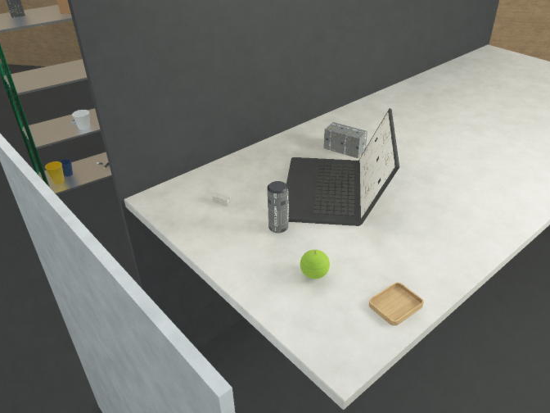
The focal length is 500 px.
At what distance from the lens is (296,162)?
1579 millimetres

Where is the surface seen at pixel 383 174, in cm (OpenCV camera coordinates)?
(28.0, -8.4, 128.7)

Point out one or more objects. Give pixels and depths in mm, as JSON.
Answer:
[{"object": "tray", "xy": [396, 303], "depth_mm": 1108}, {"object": "laptop", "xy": [343, 182], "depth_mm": 1483}, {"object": "can", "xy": [277, 206], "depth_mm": 1264}, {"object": "box", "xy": [344, 139], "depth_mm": 1605}]

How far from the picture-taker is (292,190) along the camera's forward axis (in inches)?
57.31

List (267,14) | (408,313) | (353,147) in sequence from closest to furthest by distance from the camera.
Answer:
1. (408,313)
2. (267,14)
3. (353,147)

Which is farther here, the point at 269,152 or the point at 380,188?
the point at 269,152

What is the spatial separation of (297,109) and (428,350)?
1.07 m

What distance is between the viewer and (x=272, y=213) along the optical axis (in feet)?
4.20

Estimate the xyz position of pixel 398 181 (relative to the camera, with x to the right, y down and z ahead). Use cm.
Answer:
(37.2, -7.6, 150.4)

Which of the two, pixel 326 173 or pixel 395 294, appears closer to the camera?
pixel 395 294

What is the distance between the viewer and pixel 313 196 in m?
1.43

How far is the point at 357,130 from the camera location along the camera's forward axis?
5.297ft

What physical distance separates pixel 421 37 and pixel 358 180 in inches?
36.57

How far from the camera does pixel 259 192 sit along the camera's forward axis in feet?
4.83

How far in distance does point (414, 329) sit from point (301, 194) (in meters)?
0.53

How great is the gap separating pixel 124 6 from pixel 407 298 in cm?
95.3

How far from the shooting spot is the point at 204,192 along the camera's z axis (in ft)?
4.85

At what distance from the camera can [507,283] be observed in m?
2.24
